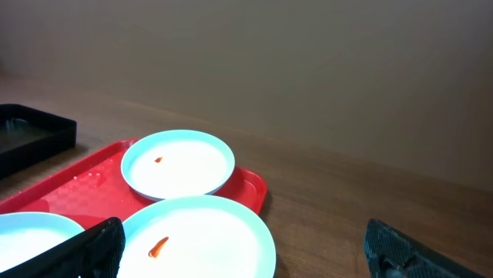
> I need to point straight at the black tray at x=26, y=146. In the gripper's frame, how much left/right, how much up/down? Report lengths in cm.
Move 33.6 cm to the left and 9.8 cm down.
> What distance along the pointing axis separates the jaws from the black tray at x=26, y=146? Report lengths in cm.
About 26.5 cm along the axis.
